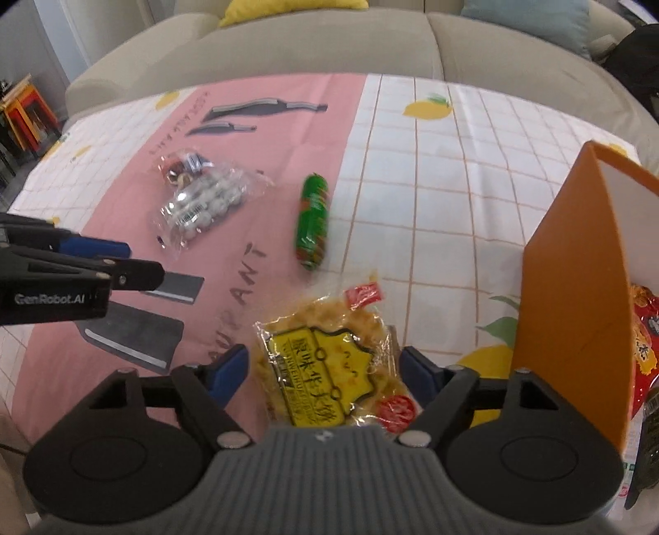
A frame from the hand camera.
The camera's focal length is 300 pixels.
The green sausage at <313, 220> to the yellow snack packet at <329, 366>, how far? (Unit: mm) 116 millimeters.
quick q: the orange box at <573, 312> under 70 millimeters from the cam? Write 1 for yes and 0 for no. 0
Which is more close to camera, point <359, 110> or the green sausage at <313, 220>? The green sausage at <313, 220>.
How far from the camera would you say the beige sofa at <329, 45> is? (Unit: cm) 48.4 centimeters.
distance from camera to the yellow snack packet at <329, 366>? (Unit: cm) 14.0 centimeters.
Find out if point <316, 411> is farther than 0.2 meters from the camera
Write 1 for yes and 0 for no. 0
